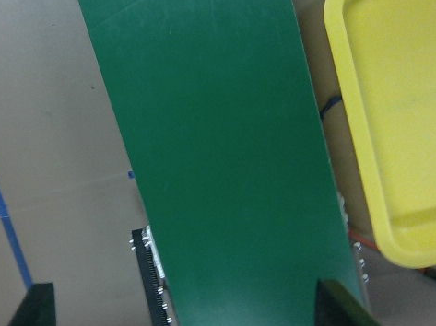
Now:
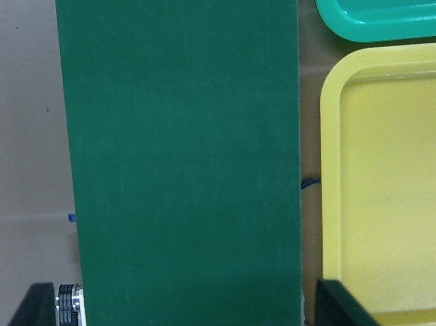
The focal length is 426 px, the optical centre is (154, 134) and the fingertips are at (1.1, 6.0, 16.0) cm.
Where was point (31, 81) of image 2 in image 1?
[74, 66]
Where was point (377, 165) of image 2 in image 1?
[396, 70]
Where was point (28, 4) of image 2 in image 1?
[57, 3]
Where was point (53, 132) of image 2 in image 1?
[99, 105]
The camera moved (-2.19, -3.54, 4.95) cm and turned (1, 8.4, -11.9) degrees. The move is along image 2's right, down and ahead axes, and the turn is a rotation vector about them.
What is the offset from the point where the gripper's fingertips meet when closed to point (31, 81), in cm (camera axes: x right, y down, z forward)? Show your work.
In image 1: (74, 66)
Lens distortion: small
Without the rotation = (74, 66) rotated by (-1, -8.4, 11.9) degrees = (24, 49)
Shift in y = 49 − 81 = -32 px
Pixels from centre = 49 − 134 = -85 px
Depth = (focal length × move down − pixels from centre × move ahead) / shift = (426 × (-3.54) − (-85) × 4.95) / (-32) = (-1508.04 − (-420.75)) / (-32) = -1087.29 / (-32) = 34.0 cm
Right of the camera = (x − centre x) × depth / focal length = (31 − 154) × 34.0 / 426 = -9.8 cm
Down from the camera = (y − centre y) × depth / focal length = (81 − 134) × 34.0 / 426 = -4.2 cm
Offset = (right, down, depth) − fingertips = (-9.8, -4.2, 34.0) − (1.1, 6.0, 16.0) = (-10.9, -10.2, 18.0) cm
Between the fingers? no
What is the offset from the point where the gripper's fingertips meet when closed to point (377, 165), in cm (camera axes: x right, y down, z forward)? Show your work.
In image 1: (396, 70)
Lens distortion: small
Without the rotation = (396, 70) rotated by (-1, -8.4, 11.9) degrees = (326, 123)
Shift in x = 326 − 377 = -51 px
Pixels from centre = 326 − 154 = 172 px
Depth = (focal length × move right − pixels from centre × move ahead) / shift = (426 × (-2.19) − 172 × 4.95) / (-51) = (-932.94 − 851.4) / (-51) = -1784.34 / (-51) = 35.0 cm
Right of the camera = (x − centre x) × depth / focal length = (377 − 154) × 35.0 / 426 = 18.3 cm
Down from the camera = (y − centre y) × depth / focal length = (165 − 134) × 35.0 / 426 = 2.5 cm
Offset = (right, down, depth) − fingertips = (18.3, 2.5, 35.0) − (1.1, 6.0, 16.0) = (17.2, -3.5, 19.0) cm
Between the fingers? no
